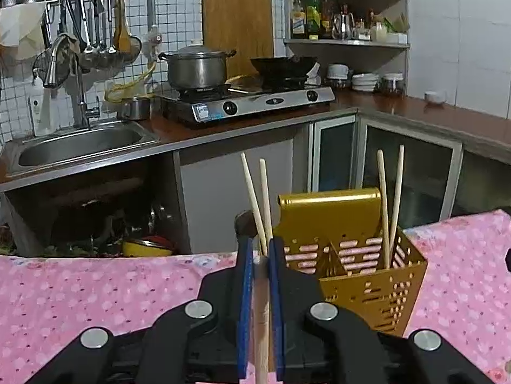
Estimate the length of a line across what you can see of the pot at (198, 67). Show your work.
Actual span ≈ 18.3 cm
Edges: (197, 44), (199, 90)
Span in pixels = √((199 − 197)² + (90 − 44)²) = 46 px
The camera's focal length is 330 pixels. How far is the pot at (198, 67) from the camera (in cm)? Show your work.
Distance = focal length × actual span ÷ span in pixels = 330 × 18.3 ÷ 46 = 131.3 cm
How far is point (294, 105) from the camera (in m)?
1.38
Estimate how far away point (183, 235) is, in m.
1.20
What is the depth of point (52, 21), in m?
1.11
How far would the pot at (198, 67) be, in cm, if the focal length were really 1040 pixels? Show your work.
Distance = focal length × actual span ÷ span in pixels = 1040 × 18.3 ÷ 46 = 413.7 cm
